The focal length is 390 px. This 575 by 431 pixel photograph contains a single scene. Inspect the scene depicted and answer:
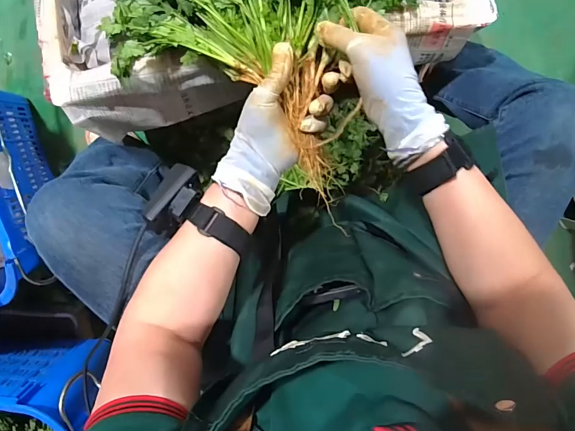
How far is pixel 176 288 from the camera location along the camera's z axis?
12.66 inches

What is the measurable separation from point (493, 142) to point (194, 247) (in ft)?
1.144

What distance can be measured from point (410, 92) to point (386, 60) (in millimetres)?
32

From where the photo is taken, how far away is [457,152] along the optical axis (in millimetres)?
297

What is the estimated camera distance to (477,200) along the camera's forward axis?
0.293 m

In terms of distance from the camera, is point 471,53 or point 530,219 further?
point 471,53

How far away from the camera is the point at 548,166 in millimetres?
344

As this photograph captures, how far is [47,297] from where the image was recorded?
29.50 inches

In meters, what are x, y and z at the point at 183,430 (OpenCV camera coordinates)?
(-0.058, 0.128, 0.199)

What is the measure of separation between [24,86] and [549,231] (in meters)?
1.013

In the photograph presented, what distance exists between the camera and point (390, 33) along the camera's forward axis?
300 millimetres

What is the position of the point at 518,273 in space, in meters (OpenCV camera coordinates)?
(0.192, 0.049, 0.278)

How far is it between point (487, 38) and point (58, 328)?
1.504 metres

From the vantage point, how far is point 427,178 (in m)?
0.317

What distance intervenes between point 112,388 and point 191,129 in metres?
0.565

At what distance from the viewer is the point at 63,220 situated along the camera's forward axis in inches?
12.56

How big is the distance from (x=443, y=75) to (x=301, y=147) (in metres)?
0.384

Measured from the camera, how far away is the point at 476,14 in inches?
16.11

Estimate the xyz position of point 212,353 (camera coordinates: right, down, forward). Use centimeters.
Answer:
(-7.6, 14.5, 38.4)
